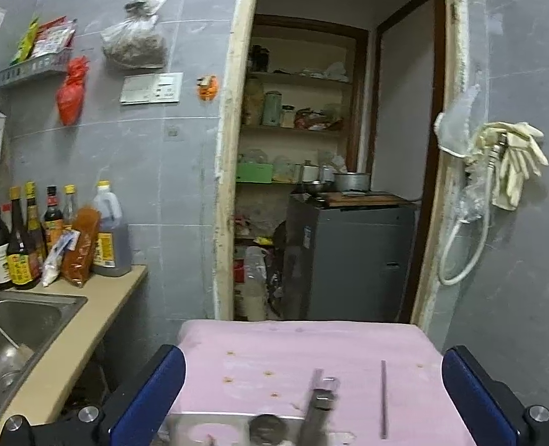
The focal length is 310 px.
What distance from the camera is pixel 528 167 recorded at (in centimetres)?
62.3

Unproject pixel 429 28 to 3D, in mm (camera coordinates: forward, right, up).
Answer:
(1180, 713, 1000)

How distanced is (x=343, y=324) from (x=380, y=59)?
1.85 meters

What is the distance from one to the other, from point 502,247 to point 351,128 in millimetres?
1450

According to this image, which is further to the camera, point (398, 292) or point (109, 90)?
point (398, 292)

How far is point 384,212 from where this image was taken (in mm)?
1298

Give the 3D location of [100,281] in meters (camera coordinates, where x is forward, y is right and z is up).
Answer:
(0.719, -0.464, -0.138)

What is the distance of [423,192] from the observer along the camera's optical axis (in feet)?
3.37

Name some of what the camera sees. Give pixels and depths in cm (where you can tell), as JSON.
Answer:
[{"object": "hose", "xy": [487, 212], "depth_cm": 76.4}, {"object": "grey cabinet", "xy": [349, 256], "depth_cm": 130.1}, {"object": "counter", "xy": [42, 392]}, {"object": "spoon", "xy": [266, 433], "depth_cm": 21.4}, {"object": "pink tablecloth", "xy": [299, 352], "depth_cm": 49.6}, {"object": "doorway", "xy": [334, 170]}]

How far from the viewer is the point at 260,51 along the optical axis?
190.9 cm

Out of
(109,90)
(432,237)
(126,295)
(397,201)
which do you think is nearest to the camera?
(126,295)

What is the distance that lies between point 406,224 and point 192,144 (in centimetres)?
99.5

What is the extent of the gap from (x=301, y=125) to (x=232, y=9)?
1368 mm

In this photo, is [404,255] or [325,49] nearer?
[404,255]

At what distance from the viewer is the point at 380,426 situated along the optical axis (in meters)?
0.33

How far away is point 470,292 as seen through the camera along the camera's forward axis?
902mm

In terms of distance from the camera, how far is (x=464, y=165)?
34.44 inches

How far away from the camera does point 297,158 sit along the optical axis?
2.16 metres
